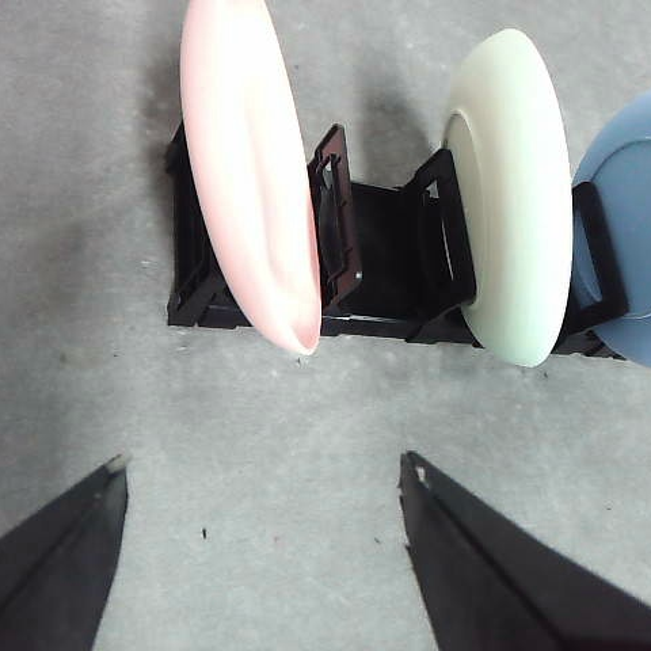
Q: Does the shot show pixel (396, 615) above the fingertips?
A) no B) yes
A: A
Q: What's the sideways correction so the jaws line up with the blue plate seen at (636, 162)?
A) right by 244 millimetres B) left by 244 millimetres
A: A
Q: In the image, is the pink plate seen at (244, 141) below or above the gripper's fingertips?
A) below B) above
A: B
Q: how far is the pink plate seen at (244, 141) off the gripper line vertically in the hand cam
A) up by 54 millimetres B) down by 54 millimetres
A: A
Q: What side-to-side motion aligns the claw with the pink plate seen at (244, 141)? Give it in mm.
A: Left by 9 millimetres.
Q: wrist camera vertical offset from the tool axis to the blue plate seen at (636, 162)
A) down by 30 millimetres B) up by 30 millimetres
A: B
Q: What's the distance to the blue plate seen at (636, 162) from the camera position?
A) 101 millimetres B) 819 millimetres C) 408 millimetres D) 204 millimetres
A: C
